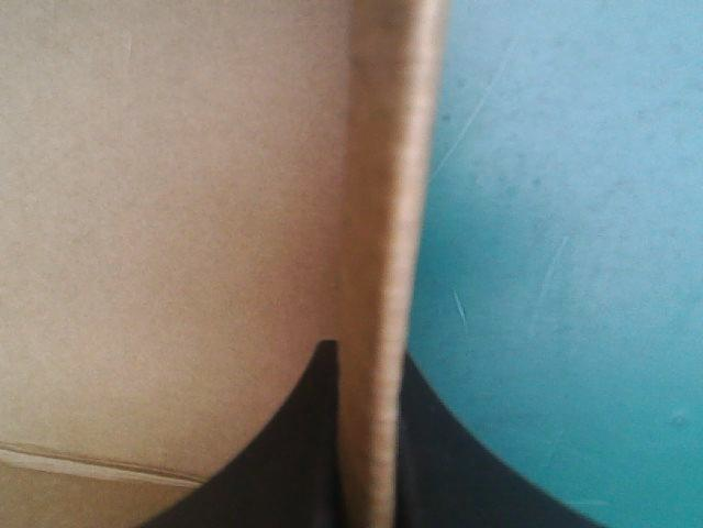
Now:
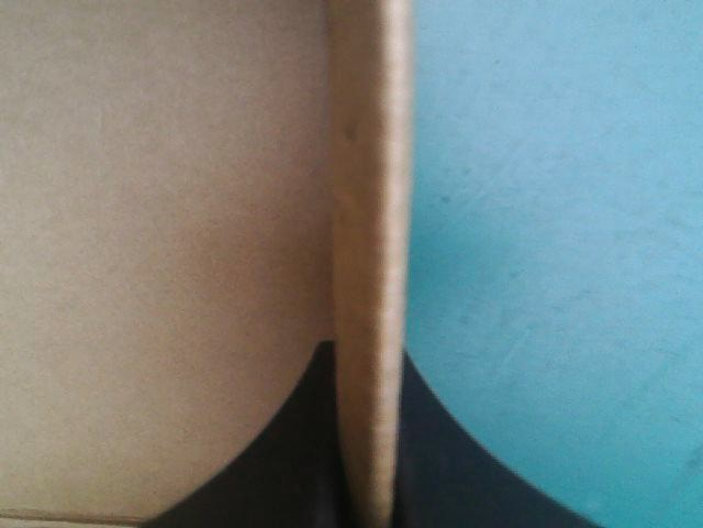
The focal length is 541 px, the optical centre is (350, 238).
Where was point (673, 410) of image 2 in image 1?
out of view
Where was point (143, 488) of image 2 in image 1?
[219, 456]
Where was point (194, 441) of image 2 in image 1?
[258, 402]
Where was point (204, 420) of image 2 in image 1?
[263, 381]
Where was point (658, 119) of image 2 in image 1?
out of view
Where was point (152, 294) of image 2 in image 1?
[188, 264]
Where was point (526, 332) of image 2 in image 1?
[578, 238]
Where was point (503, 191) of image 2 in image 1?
[523, 91]
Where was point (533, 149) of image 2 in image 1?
[547, 37]
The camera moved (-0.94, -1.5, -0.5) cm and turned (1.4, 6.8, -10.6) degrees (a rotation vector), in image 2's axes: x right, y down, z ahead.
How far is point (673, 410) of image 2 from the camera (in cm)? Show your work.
In image 1: out of view, so can't triangulate
Depth ~ 17.5 cm
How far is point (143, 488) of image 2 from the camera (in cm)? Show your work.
In image 1: (219, 456)
Lens distortion: small
With the camera's turn undone = (219, 456) rotated by (-1.4, -6.8, 10.6) degrees = (105, 445)
Disparity in y = 445 - 488 = -43 px
Pixels from centre = 445 - 238 = 207 px
Depth = (focal length * move down - pixels from centre * move ahead) / disparity = (541 * (-1.5) - 207 * (-0.5)) / (-43) = (-811.5 - (-103.5)) / (-43) = -708 / (-43) = 16.5 cm
